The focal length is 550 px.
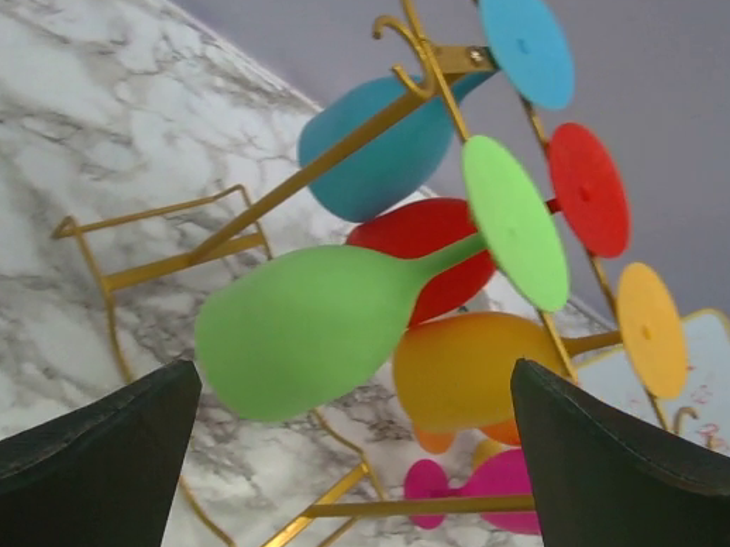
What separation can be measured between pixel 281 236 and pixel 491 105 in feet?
0.919

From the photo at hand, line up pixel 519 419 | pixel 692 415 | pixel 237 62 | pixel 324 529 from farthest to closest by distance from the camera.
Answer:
pixel 692 415, pixel 237 62, pixel 324 529, pixel 519 419

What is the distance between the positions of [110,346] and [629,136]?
0.581 m

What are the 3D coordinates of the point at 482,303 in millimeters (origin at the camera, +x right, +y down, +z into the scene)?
(152, 39, 708)

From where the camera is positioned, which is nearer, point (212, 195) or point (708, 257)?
point (212, 195)

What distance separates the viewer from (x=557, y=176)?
10.78 inches

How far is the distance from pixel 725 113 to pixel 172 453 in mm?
655

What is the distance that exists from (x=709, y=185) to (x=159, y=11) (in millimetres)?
660

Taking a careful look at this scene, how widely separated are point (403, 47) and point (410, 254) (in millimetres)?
325

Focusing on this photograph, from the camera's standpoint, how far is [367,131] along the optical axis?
29.7cm

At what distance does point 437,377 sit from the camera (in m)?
0.360

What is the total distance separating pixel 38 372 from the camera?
0.396 meters

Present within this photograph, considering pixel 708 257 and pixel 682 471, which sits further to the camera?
pixel 708 257

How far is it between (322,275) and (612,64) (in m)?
0.455

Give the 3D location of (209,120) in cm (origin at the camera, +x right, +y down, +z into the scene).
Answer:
(-15.5, -15.2, 56.3)

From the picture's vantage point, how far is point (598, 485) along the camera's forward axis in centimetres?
8.8

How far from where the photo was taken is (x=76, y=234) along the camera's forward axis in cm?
43.9

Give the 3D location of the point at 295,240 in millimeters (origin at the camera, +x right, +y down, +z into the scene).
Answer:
(-73, -34, 589)

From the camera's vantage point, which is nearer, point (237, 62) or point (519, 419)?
point (519, 419)

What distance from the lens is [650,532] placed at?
7.1cm

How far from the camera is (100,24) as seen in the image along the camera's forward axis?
515 mm

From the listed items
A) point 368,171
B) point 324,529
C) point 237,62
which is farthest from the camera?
point 237,62

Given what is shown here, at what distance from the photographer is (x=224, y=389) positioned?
0.272 m
